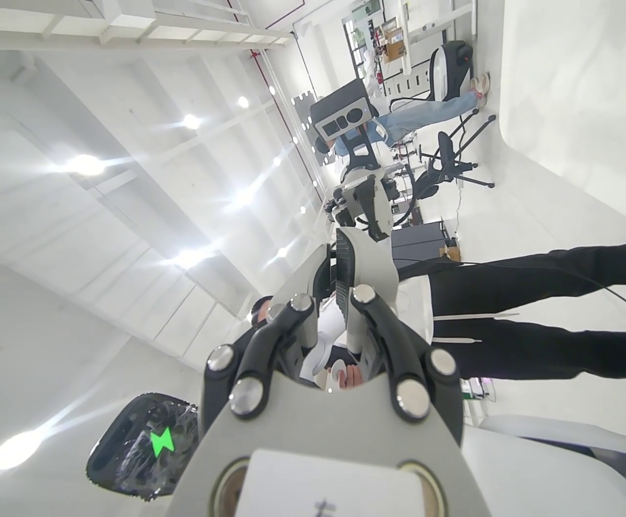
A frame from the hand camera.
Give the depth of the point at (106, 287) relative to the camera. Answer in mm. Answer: 2745 mm
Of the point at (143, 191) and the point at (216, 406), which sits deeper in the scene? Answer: the point at (143, 191)
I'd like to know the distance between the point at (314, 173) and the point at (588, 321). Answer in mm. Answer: 6768 mm
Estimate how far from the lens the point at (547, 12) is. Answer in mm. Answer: 260 mm
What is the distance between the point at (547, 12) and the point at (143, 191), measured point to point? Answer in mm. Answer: 4224 mm
